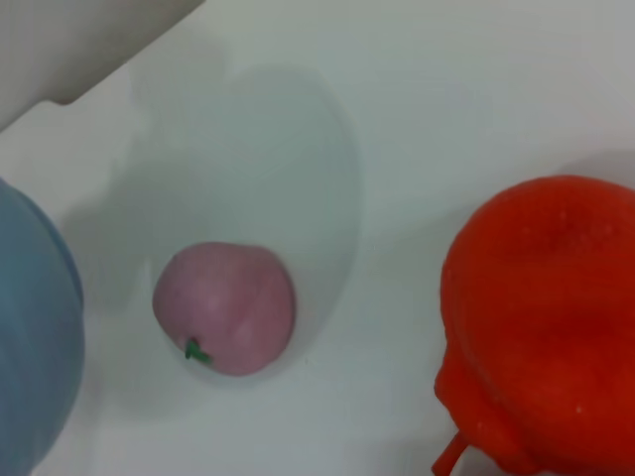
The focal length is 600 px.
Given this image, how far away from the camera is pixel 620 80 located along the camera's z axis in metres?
0.200

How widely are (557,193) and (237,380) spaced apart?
0.610ft

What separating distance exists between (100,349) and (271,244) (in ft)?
0.501

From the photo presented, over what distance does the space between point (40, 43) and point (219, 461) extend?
1.045 ft

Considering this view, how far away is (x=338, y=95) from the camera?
0.922 ft

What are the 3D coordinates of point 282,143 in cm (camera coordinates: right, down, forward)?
(-2.1, -4.8, 30.0)

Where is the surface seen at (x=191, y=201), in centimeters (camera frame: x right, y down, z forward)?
(-7.5, -2.1, 34.0)

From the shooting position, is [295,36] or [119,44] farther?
[119,44]

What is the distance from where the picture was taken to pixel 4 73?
456mm

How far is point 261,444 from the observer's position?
0.907 ft

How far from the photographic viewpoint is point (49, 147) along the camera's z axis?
0.465m

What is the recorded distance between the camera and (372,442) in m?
0.239

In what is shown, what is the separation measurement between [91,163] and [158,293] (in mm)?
190

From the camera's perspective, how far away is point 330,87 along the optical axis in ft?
0.935

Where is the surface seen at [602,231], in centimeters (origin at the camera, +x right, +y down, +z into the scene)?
(6.8, -0.2, 14.9)

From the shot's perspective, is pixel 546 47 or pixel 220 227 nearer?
pixel 546 47

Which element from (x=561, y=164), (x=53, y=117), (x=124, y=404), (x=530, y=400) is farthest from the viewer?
(x=53, y=117)

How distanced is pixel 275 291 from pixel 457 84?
4.53 inches

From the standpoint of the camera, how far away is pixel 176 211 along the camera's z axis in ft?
1.142

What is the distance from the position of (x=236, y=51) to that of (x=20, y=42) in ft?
0.620

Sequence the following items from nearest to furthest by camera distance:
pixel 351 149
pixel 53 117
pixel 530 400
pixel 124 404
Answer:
pixel 530 400 → pixel 351 149 → pixel 124 404 → pixel 53 117

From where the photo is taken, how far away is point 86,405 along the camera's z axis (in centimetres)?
37.3
